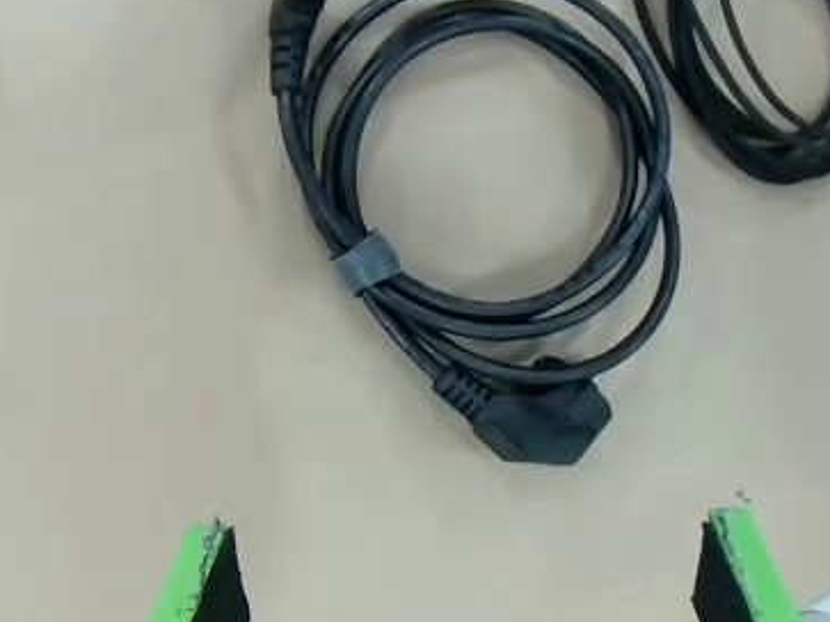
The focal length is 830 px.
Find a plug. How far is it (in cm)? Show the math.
Location: (552, 424)
Opposite edges: (462, 414), (604, 425)
Size in the image = √((604 - 462)² + (425 - 414)²) = 142 px
Real size ≈ 5.3 cm
Depth = focal length × real size / size in the image = 830 × 5.3 / 142 = 31.0 cm
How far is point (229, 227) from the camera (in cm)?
28.4
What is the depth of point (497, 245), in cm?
31.6
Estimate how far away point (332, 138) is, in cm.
28.7
